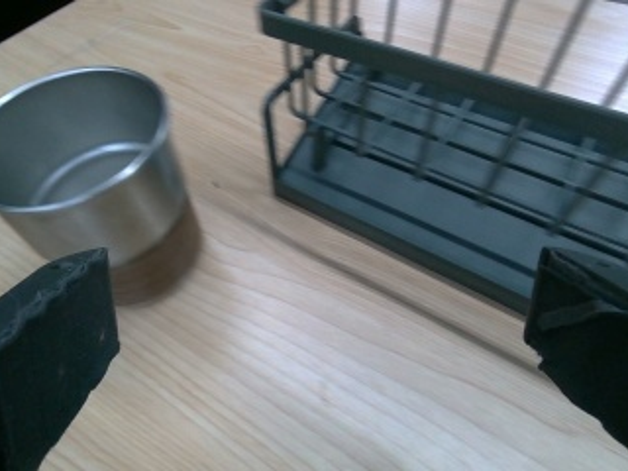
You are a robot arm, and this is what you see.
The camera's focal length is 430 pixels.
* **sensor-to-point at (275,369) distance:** 183 mm
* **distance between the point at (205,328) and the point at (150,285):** 32 mm
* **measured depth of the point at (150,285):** 193 mm
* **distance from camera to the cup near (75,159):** 193 mm
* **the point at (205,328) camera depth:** 194 mm
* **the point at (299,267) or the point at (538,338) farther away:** The point at (299,267)
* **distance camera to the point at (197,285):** 207 mm
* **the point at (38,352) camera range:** 61 mm
